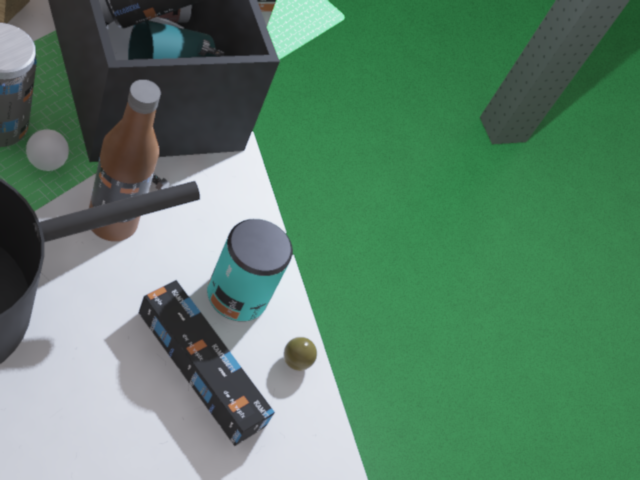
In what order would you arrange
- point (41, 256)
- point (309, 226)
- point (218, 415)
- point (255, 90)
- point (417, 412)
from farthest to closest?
point (309, 226)
point (417, 412)
point (255, 90)
point (218, 415)
point (41, 256)

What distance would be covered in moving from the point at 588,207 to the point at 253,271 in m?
1.735

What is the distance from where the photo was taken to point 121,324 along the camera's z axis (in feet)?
3.826

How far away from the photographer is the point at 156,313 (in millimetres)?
1143

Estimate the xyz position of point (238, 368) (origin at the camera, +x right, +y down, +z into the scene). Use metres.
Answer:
(-0.087, 0.138, 1.135)

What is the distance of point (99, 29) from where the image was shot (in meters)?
1.163

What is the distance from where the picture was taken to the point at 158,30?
4.142ft

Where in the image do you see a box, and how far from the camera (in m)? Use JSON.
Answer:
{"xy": [205, 362], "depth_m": 1.127}

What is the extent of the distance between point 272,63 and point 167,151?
7.21 inches

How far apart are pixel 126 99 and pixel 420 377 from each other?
1230 mm

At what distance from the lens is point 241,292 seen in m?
1.158

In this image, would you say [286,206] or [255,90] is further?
[286,206]

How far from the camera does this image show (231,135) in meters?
1.315

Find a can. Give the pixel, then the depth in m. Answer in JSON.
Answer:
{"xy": [249, 269], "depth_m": 1.125}

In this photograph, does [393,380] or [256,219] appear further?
[393,380]

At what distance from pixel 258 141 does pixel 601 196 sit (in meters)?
0.910

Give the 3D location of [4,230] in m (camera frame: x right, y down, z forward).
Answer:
(-0.341, -0.010, 1.141)

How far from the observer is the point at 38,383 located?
110.0 cm

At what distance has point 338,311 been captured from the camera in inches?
89.82
